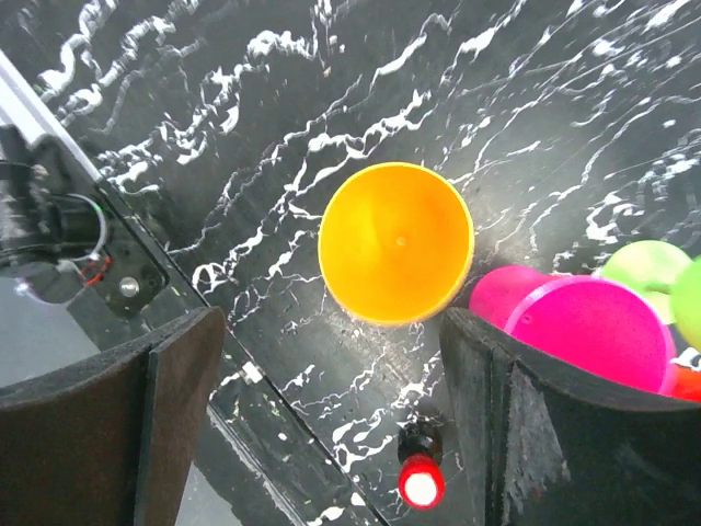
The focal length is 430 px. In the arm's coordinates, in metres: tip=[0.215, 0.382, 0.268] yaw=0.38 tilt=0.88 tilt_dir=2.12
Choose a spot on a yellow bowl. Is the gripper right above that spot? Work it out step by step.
Yellow bowl: pixel (395, 232)
Where the gripper would land: (368, 292)
Gap right in the picture ≈ 0.012 m
Gap up in the picture ≈ 0.038 m
Picture right, in the arm's axes = (cos(yaw), sin(yaw)) = (cos(0.38), sin(0.38)) = (0.929, 0.371)
Picture up, in the arm's axes = (-sin(yaw), cos(yaw)) = (-0.371, 0.929)
Move = gap right × picture right + gap up × picture up = 0.012 × (0.929, 0.371) + 0.038 × (-0.371, 0.929) = (-0.003, 0.040) m
Target = tip + move = (0.215, 0.382) + (-0.003, 0.040) = (0.212, 0.422) m
Length of the move = √((-0.003)² + 0.040²) = 0.040 m
Lined up (within 0.02 m)? 0.040 ≥ 0.02, so no
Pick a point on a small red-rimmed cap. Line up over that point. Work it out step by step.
Small red-rimmed cap: pixel (422, 482)
Where the gripper would land: (368, 292)
Gap right in the picture ≈ 0.032 m
Gap up in the picture ≈ -0.149 m
Picture right, in the arm's axes = (cos(yaw), sin(yaw)) = (cos(0.38), sin(0.38)) = (0.929, 0.371)
Picture up, in the arm's axes = (-sin(yaw), cos(yaw)) = (-0.371, 0.929)
Move = gap right × picture right + gap up × picture up = 0.032 × (0.929, 0.371) + (-0.149) × (-0.371, 0.929) = (0.085, -0.127) m
Target = tip + move = (0.215, 0.382) + (0.085, -0.127) = (0.300, 0.255) m
Length of the move = √(0.085² + (-0.127)²) = 0.153 m
Lined up already (within 0.02 m)? 0.153 ≥ 0.02, so no
